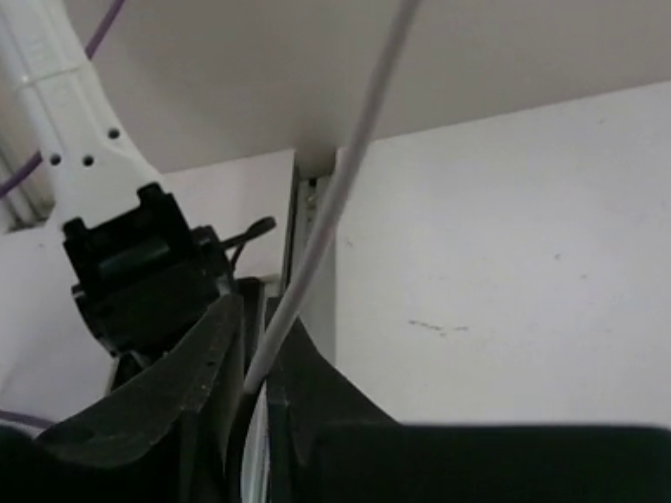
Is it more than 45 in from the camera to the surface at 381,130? Nope
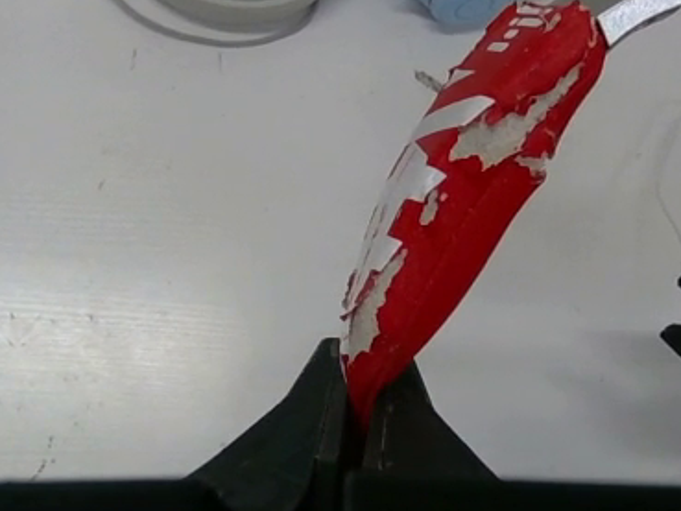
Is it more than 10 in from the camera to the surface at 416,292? Nope
